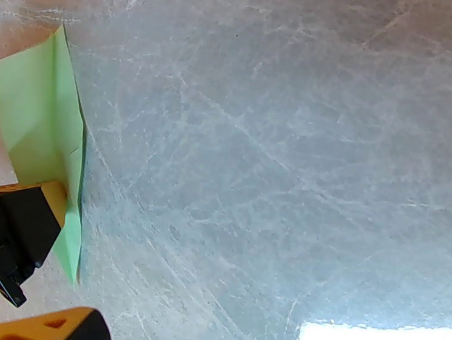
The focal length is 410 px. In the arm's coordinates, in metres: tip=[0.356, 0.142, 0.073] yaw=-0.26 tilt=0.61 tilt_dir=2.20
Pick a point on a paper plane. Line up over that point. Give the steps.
Paper plane: at (40, 116)
Where the gripper would land: (376, 224)
Error right in the image ≈ -0.264 m
Error up in the image ≈ 0.036 m
Image right, in the arm's axes = (cos(yaw), sin(yaw)) = (cos(-0.26), sin(-0.26)) = (0.966, -0.257)
Image up, in the arm's axes = (-sin(yaw), cos(yaw)) = (0.257, 0.966)
Move = error right × image right + error up × image up = -0.264 × (0.966, -0.257) + 0.036 × (0.257, 0.966) = (-0.246, 0.103) m
Target = tip + move = (0.356, 0.142) + (-0.246, 0.103) = (0.110, 0.245) m
Distance to move = √((-0.246)² + 0.103²) = 0.267 m
Lined up before the move (within 0.02 m)? 0.267 ≥ 0.02, so no
